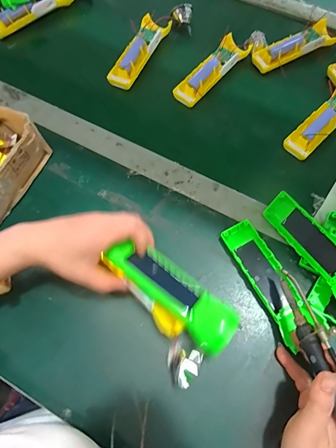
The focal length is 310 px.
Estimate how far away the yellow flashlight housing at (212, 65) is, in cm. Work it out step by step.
Edges: (187, 107), (251, 44)
True size ≈ 15.0 cm
Size in pixels = √((251 − 187)² + (107 − 44)²) = 90 px
Distance = focal length × true size ÷ size in pixels = 310 × 15.0 ÷ 90 = 51.7 cm
